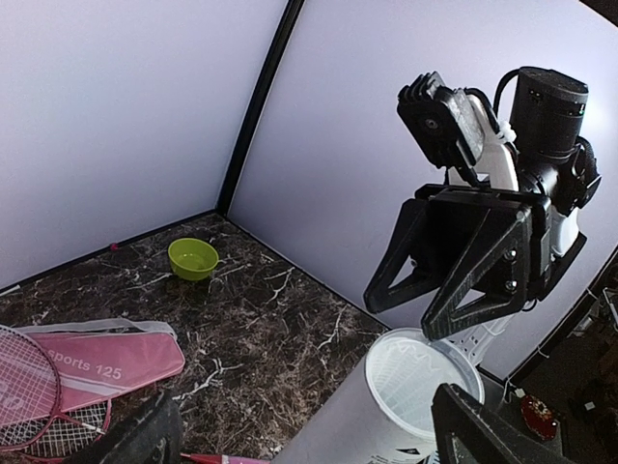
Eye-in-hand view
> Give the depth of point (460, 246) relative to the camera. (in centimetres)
20.6 cm.
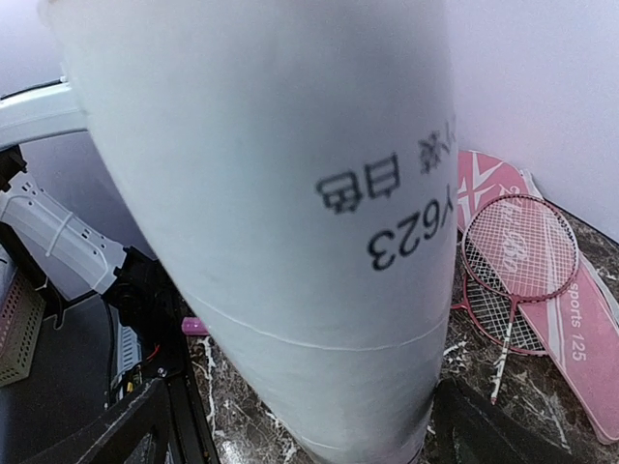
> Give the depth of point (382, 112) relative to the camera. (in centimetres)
4.2 cm.
